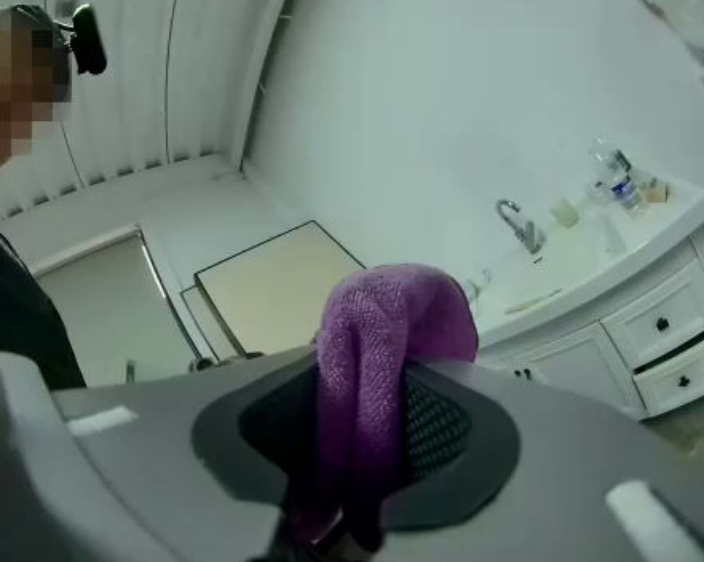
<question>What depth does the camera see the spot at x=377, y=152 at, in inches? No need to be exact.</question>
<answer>Roughly 45 in.</answer>
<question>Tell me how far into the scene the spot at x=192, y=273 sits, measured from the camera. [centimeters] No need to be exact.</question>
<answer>It's 152 cm away.</answer>
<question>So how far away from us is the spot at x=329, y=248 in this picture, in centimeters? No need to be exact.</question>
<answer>About 167 cm.</answer>
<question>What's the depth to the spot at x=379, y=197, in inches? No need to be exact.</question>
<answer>Roughly 51 in from the viewpoint.</answer>
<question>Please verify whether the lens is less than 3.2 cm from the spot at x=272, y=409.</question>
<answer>no</answer>
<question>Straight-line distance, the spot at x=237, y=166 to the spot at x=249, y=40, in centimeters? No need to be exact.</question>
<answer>Roughly 112 cm.</answer>
